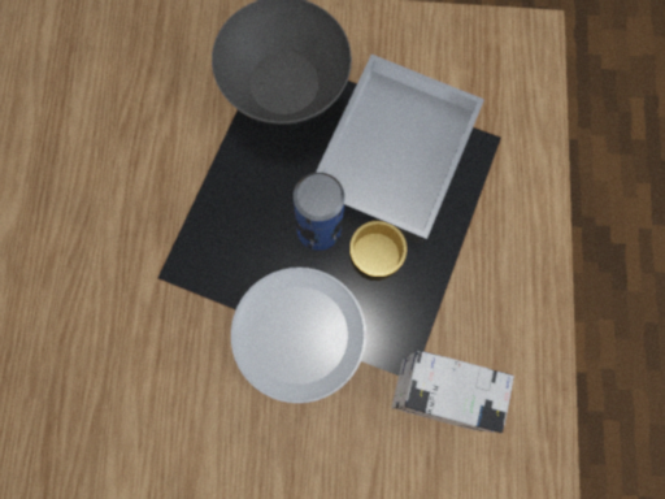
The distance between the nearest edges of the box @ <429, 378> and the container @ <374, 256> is 9.5cm.
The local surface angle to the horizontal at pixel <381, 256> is 0 deg.
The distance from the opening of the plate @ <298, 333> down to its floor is 1.0cm.
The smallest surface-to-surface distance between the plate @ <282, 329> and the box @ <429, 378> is 4.6cm.
